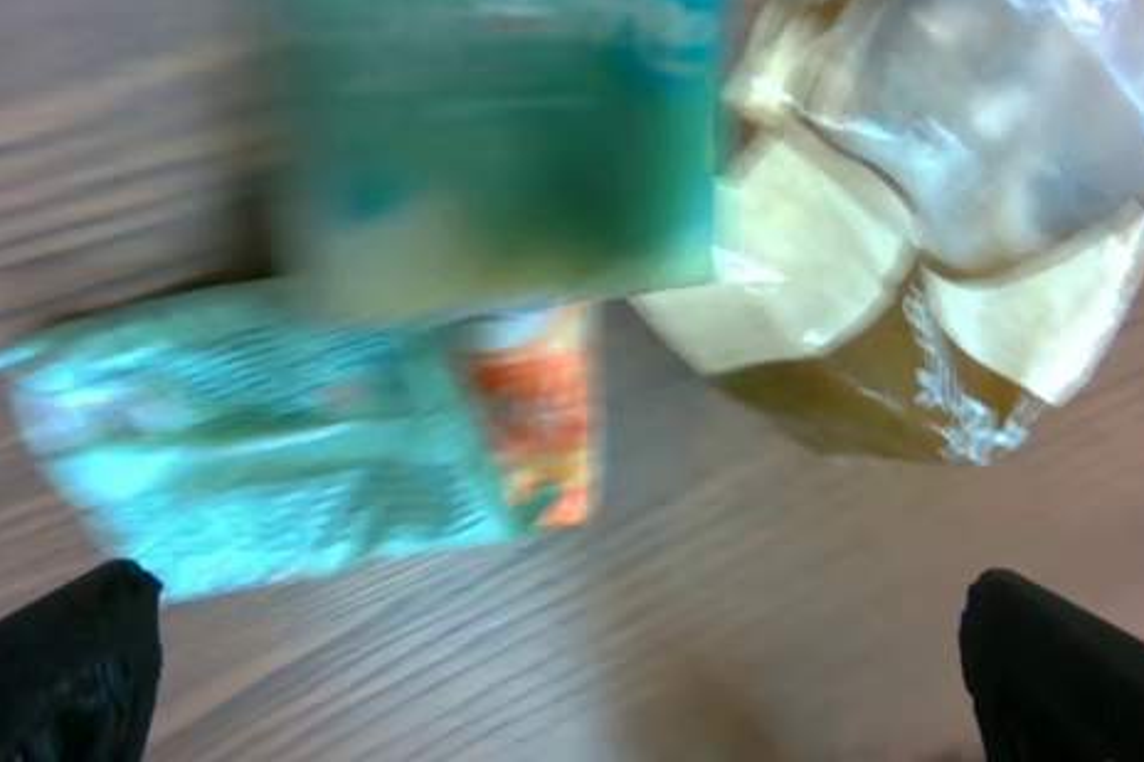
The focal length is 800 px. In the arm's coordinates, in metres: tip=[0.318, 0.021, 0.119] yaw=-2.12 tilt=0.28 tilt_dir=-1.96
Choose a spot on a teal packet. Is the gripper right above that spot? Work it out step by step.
Teal packet: at (255, 442)
Spot straight below the gripper: (447, 274)
Gap right in the image ≈ -0.052 m
Gap up in the image ≈ -0.038 m
Image right, in the arm's axes = (cos(yaw), sin(yaw)) = (cos(-2.12), sin(-2.12)) = (-0.522, -0.853)
Image up, in the arm's axes = (-sin(yaw), cos(yaw)) = (0.853, -0.522)
Move = gap right * image right + gap up * image up = -0.052 * (-0.522, -0.853) + (-0.038) * (0.853, -0.522) = (-0.005, 0.064) m
New position = tip + move = (0.318, 0.021) + (-0.005, 0.064) = (0.313, 0.085) m
Length of the move = sqrt((-0.005)^2 + 0.064^2) = 0.064 m
Lined up (within 0.02 m)? 0.064 >= 0.02, so no
